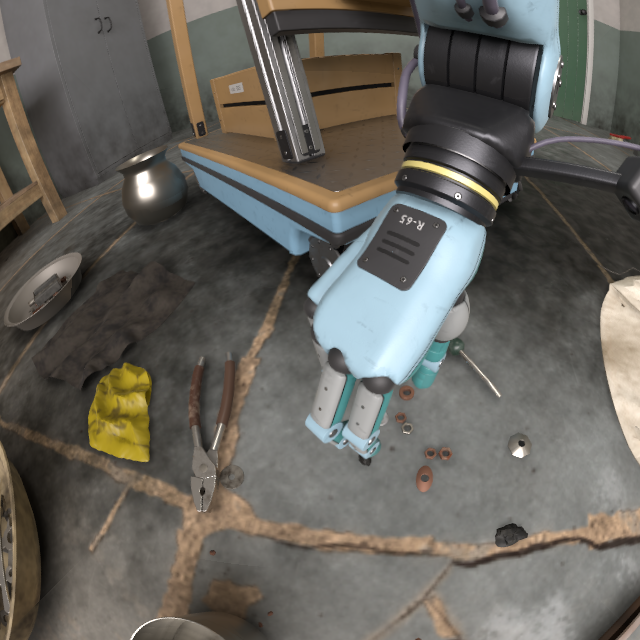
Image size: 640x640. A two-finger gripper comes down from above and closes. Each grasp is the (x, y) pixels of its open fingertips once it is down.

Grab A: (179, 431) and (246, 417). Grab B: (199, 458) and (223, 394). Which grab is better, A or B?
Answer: A

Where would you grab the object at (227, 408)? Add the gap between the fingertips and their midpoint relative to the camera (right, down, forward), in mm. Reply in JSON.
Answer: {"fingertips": [[182, 428], [239, 425]], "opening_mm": 71, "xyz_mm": [-123, 120, 327]}

